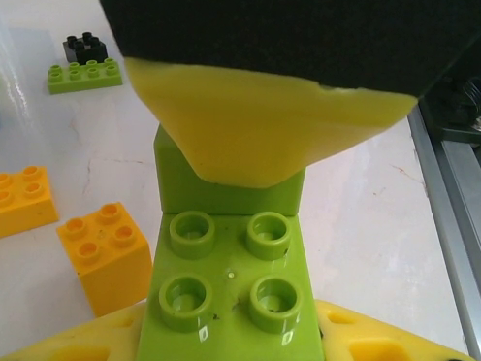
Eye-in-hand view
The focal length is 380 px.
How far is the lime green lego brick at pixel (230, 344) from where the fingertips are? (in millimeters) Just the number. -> 31
